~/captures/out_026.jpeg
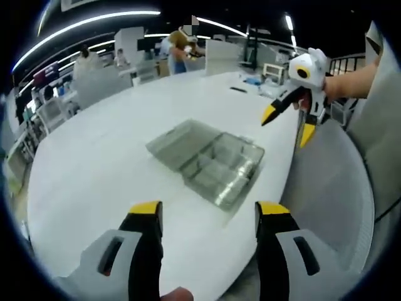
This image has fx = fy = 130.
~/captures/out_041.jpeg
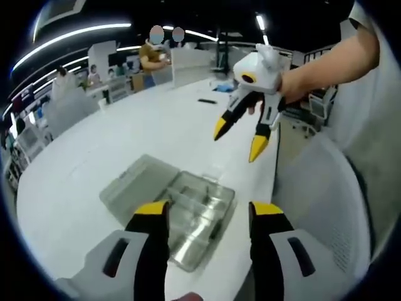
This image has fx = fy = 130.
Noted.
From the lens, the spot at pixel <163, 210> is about 9.0 centimeters away.
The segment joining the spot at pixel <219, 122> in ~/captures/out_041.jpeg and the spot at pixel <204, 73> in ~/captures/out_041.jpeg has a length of 144.3 centimeters.
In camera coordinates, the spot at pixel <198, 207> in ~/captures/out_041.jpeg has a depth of 21.5 centimeters.
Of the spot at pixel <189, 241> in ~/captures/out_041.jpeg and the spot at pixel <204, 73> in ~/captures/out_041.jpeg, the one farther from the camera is the spot at pixel <204, 73> in ~/captures/out_041.jpeg.
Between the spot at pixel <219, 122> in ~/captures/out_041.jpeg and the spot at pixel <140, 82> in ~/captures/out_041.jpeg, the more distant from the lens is the spot at pixel <140, 82> in ~/captures/out_041.jpeg.
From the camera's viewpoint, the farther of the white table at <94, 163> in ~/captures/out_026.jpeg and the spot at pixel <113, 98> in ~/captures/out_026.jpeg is the spot at pixel <113, 98> in ~/captures/out_026.jpeg.
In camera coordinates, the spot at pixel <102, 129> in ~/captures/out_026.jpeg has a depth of 43.3 centimeters.
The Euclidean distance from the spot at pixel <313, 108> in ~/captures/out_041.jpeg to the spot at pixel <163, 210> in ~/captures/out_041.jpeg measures 266.0 centimeters.
